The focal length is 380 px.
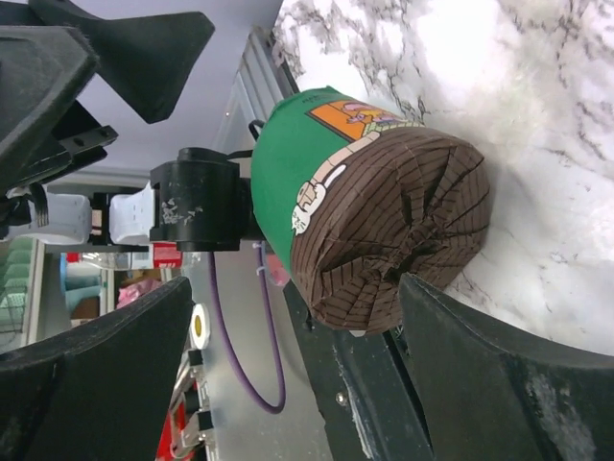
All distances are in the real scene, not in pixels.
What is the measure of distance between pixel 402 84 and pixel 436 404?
0.749 ft

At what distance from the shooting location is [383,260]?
18.0 centimetres

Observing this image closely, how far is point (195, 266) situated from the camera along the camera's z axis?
0.749 meters

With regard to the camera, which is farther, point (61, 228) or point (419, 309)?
point (61, 228)

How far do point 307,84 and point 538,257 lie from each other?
287 millimetres

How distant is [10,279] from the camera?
69.47 inches

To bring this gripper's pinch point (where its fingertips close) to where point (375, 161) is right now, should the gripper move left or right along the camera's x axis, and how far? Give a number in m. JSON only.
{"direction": "right", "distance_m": 0.035}

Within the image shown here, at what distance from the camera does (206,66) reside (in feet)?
1.781

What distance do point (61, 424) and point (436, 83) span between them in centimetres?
25.4

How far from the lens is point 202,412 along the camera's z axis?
662 mm

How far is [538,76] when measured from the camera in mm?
186

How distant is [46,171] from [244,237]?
177 millimetres

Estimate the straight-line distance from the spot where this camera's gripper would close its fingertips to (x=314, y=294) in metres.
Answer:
0.034

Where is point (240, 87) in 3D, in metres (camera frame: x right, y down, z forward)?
(-0.100, -0.210, 0.545)

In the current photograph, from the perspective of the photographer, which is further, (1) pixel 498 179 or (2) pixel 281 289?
(2) pixel 281 289

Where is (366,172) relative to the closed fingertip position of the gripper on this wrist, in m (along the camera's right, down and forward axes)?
(0.030, -0.046, 0.014)

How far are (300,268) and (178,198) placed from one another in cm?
16.2

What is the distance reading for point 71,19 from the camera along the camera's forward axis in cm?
21.8

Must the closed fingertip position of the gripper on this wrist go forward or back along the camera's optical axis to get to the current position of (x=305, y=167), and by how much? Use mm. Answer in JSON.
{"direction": "forward", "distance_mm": 41}

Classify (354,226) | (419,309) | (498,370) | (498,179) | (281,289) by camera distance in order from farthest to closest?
(281,289), (498,179), (354,226), (419,309), (498,370)

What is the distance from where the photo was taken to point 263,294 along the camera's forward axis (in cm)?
46.8

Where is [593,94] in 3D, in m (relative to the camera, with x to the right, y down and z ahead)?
(0.127, -0.062, 0.166)

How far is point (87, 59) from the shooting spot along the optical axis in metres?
0.129

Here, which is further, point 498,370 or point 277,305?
point 277,305

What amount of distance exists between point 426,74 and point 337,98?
0.239ft

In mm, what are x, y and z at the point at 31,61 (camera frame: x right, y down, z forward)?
(-98, -60, 131)

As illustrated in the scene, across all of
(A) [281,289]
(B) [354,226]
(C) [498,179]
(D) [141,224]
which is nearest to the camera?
(B) [354,226]
